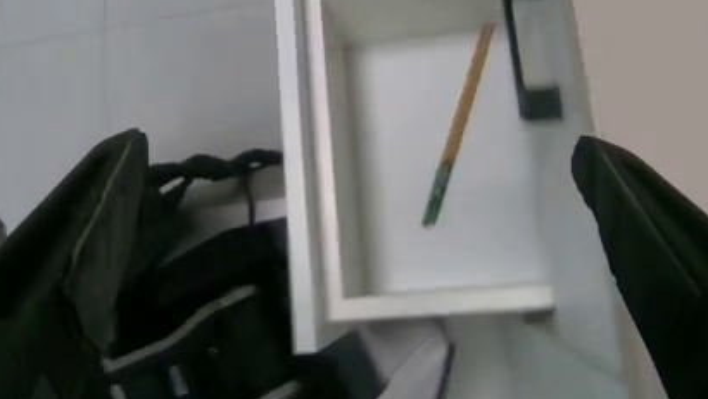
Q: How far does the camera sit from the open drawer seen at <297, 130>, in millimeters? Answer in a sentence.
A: Measured from the camera, the open drawer seen at <297, 130> is 497 millimeters away.
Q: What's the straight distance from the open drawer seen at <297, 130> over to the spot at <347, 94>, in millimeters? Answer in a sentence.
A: As the crow flies, the open drawer seen at <297, 130> to the spot at <347, 94> is 156 millimeters.
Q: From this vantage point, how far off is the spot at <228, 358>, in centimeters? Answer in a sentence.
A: The distance between the lens and the spot at <228, 358> is 83.9 centimeters.
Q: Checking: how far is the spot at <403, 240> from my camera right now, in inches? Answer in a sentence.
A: The spot at <403, 240> appears at a camera distance of 23.9 inches.
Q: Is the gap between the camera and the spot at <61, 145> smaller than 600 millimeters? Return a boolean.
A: false
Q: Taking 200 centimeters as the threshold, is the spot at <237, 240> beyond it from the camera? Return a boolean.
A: false
